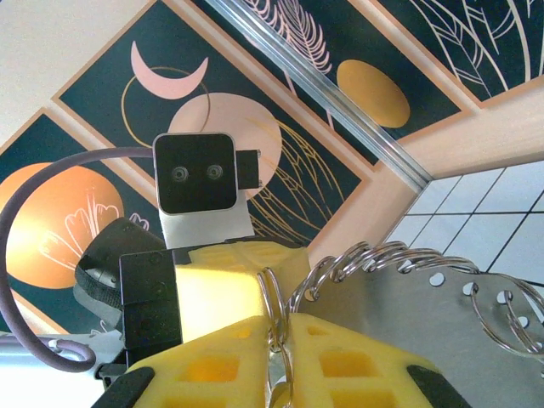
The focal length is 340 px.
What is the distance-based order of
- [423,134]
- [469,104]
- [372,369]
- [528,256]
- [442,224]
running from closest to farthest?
[372,369] → [528,256] → [469,104] → [442,224] → [423,134]

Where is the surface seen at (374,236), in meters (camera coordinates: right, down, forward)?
(0.238, 0.067, 0.777)

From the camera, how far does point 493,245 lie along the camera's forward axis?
443 millimetres

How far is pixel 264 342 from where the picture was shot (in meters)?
0.074

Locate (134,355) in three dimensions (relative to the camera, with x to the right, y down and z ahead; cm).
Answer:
(-6.4, 6.9, 15.5)

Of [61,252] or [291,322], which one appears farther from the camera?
[61,252]

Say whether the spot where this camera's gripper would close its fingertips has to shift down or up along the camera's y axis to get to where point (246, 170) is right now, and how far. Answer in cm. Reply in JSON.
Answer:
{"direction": "up", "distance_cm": 5.5}

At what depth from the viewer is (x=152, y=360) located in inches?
2.64

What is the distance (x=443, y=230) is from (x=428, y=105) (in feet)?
0.726

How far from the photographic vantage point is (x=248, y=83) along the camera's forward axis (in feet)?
2.476

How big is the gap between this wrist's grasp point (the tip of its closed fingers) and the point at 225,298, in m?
0.021

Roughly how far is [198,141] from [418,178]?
710mm

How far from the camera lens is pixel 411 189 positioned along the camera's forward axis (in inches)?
31.46

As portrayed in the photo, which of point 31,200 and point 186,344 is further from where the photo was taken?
point 31,200

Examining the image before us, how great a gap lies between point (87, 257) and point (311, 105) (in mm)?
646

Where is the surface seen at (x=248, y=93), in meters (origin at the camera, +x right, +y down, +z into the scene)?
(-0.052, -0.255, 0.754)

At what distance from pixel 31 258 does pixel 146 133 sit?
347mm

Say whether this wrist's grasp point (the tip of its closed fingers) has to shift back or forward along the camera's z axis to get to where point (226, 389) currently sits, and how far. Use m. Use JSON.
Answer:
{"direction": "back", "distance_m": 0.035}

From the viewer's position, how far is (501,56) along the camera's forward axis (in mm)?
426

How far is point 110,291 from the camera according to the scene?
228mm

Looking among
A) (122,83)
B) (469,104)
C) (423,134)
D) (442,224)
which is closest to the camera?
(469,104)

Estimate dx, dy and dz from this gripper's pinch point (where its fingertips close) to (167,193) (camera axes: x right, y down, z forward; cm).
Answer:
(-5.8, -4.2, 8.5)

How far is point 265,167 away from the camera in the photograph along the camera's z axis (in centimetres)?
75.5

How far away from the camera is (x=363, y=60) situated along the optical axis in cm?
61.5

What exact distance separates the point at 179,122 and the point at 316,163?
0.318 meters

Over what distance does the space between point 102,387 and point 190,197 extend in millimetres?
173
